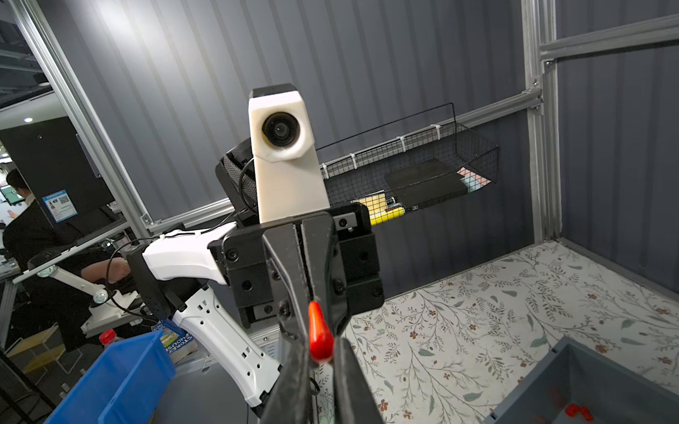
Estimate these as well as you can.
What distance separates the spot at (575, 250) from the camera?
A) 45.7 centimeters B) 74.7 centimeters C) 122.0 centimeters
B) 74.7 centimeters
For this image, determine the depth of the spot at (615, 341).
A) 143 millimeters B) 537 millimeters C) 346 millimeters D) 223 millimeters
B) 537 millimeters
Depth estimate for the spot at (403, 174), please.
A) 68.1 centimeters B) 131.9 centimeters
A) 68.1 centimeters
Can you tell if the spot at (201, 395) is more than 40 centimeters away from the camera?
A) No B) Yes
B) Yes
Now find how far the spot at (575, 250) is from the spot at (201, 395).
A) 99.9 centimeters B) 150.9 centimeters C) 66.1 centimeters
A) 99.9 centimeters
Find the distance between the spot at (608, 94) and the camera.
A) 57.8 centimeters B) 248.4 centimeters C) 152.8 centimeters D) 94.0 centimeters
A) 57.8 centimeters
